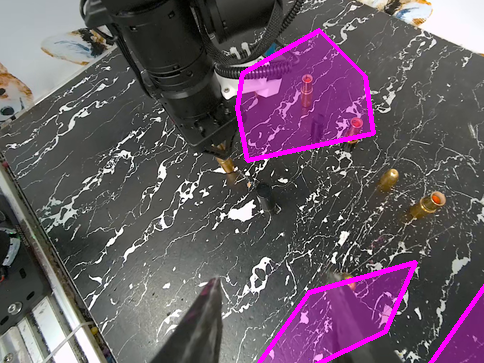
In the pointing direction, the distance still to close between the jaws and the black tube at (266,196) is 17.7cm.
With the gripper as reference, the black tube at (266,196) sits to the left.
